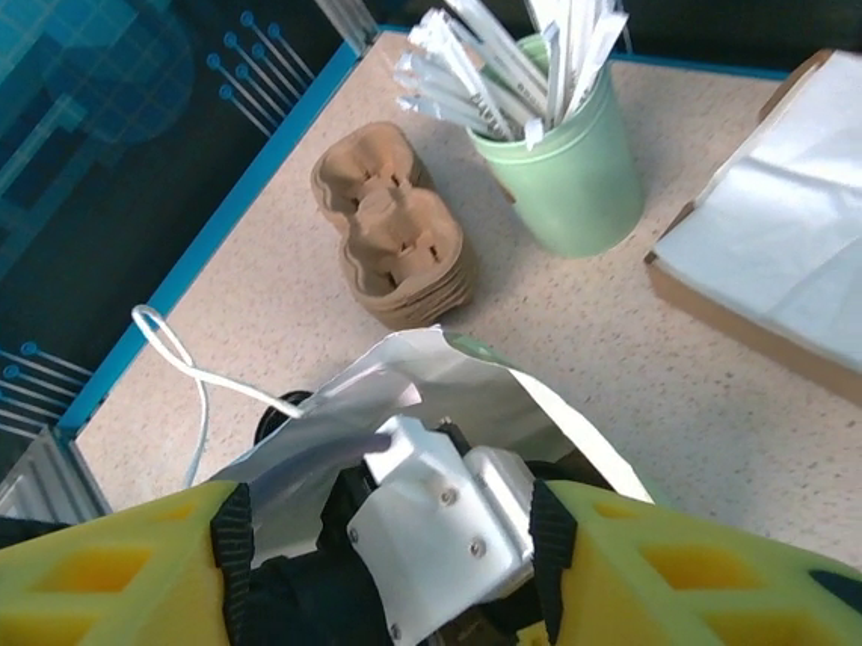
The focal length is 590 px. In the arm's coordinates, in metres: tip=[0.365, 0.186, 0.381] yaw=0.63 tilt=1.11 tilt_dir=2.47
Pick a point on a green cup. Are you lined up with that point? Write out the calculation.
Green cup: at (575, 192)
Where the gripper would land if it went straight down: (672, 630)
Gap right in the image ≈ 0.013 m (as if seen from straight overhead; perspective puts the point's pixel left of the landing spot)
Gap up in the image ≈ 0.284 m
Image right, in the arm's axes = (cos(yaw), sin(yaw)) = (cos(0.63), sin(0.63)) = (0.808, 0.589)
Image up, in the arm's axes = (-sin(yaw), cos(yaw)) = (-0.589, 0.808)
Move = gap right · image right + gap up · image up = 0.013 · (0.808, 0.589) + 0.284 · (-0.589, 0.808) = (-0.157, 0.237) m
Goal = tip + move = (0.365, 0.186) + (-0.157, 0.237) = (0.208, 0.423) m
Distance to move = √((-0.157)² + 0.237²) = 0.284 m
Lined up (within 0.02 m)? 0.284 ≥ 0.02, so no
